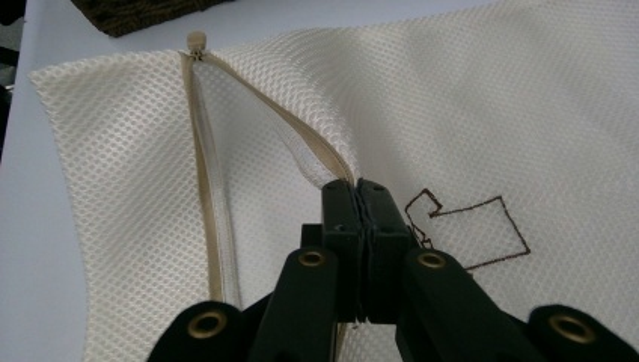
What's the camera's distance to the surface at [531, 101] in inches? Just the number.
=> 7.9
How much distance separates the camera from the zipper @ [204, 187] in inches? Just the number.
=> 6.7
I'd like to know which is nearer the camera: the surface at [483, 267] or the surface at [392, 125].
=> surface at [483, 267]
